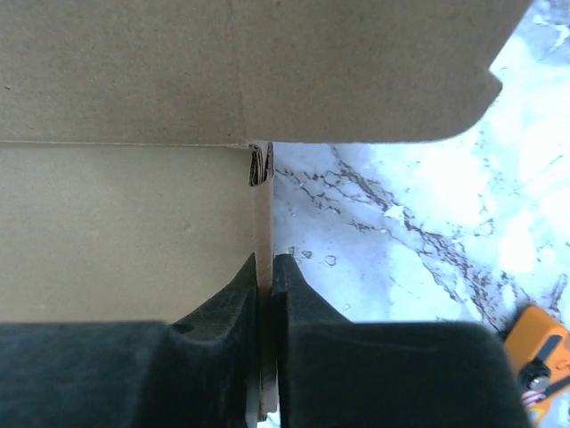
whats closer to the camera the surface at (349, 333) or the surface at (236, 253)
It's the surface at (349, 333).
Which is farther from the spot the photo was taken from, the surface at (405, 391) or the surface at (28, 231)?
The surface at (28, 231) is more distant.
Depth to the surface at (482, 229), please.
The surface at (482, 229) sits about 16.2 centimeters away.
